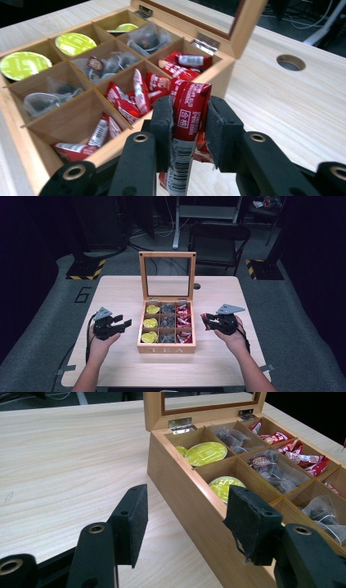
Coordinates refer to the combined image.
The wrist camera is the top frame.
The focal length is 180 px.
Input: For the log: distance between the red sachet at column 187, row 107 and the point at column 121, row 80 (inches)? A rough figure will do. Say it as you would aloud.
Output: six inches
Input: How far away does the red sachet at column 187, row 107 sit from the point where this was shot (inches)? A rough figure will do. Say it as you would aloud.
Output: three inches
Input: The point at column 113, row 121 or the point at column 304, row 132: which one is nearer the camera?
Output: the point at column 113, row 121
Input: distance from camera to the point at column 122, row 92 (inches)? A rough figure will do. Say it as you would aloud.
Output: nine inches
